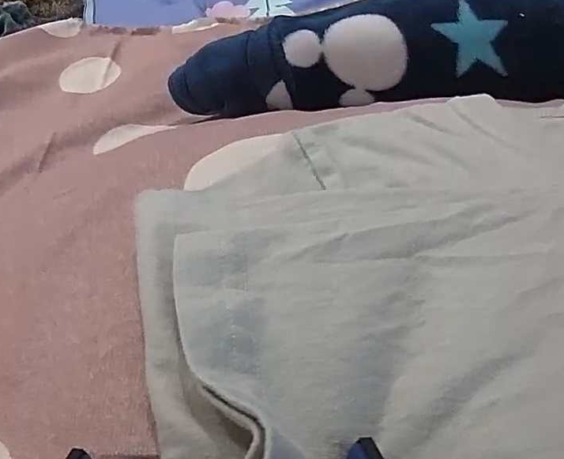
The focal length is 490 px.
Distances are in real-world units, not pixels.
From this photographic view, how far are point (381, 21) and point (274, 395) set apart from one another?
29.6 centimetres

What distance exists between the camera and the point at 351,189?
7.50 inches

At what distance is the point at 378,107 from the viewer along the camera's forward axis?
0.298 meters

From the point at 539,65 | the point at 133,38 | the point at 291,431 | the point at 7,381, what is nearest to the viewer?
the point at 291,431

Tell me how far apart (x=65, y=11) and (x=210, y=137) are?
777mm

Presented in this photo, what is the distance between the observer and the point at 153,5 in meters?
0.763

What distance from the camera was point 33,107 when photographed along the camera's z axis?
0.438 metres

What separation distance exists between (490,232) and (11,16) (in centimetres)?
95.9

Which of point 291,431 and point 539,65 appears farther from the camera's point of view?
point 539,65

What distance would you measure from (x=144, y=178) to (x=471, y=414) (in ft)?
0.649

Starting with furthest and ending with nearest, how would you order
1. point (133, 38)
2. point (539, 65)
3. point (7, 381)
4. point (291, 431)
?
point (133, 38) > point (539, 65) > point (7, 381) > point (291, 431)

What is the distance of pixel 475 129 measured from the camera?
0.723ft

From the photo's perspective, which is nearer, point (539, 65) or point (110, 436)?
point (110, 436)

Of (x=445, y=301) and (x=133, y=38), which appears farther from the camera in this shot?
(x=133, y=38)

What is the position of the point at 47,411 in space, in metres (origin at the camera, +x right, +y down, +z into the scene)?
(-0.075, 0.056, 0.137)

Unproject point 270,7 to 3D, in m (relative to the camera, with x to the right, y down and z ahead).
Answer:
(-0.010, -0.390, 0.792)

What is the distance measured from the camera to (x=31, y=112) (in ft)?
1.413

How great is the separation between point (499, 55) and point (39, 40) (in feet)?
1.670

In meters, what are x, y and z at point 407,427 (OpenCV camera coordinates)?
(0.031, 0.046, 0.107)

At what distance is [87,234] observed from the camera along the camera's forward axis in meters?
0.218

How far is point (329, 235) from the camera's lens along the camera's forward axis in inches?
6.58

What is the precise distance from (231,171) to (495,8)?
0.229 metres

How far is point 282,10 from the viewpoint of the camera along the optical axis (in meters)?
0.785
